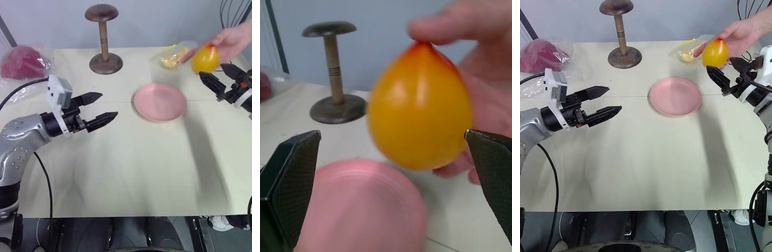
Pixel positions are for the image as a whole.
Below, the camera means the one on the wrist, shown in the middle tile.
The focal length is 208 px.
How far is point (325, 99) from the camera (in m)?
0.60
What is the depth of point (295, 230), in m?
0.07
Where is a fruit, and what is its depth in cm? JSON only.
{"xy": [420, 108], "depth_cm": 10.4}
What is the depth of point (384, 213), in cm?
28.1
